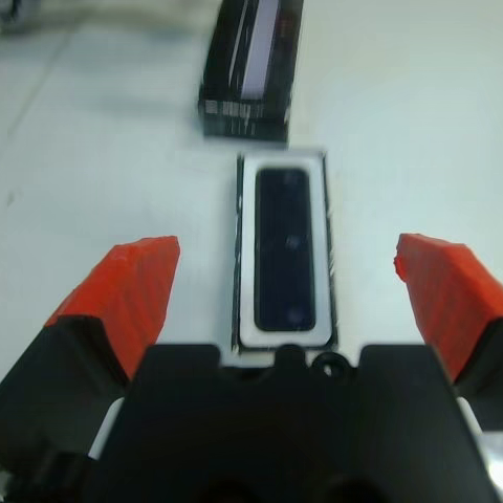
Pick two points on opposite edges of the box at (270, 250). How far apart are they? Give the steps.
True size ≈ 4.7 cm
Endpoints: (235, 252), (330, 248)
Size in pixels = √((330 - 235)² + (252 - 248)²) = 95 px
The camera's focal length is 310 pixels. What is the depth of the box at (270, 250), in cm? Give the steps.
Distance = focal length · true size / size in pixels = 310 · 4.7 / 95 = 15.3 cm
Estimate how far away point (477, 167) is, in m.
0.20
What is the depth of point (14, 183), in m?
0.18
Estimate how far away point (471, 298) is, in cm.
8.0
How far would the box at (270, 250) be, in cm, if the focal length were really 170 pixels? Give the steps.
Distance = focal length · true size / size in pixels = 170 · 4.7 / 95 = 8.4 cm
